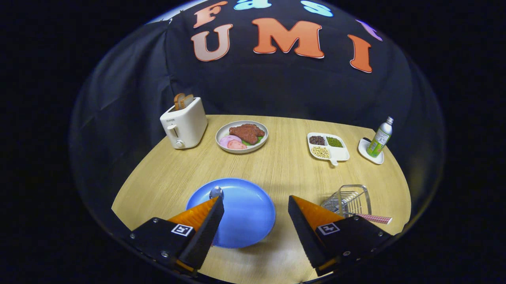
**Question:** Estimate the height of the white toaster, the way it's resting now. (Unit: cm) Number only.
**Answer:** 16.5

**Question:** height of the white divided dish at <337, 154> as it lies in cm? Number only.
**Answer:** 2.4

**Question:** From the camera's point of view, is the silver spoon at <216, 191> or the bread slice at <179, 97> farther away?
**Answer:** bread slice

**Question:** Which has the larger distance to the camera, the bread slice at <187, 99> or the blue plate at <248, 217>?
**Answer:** bread slice

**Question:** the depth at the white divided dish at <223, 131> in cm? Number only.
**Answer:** 53.0

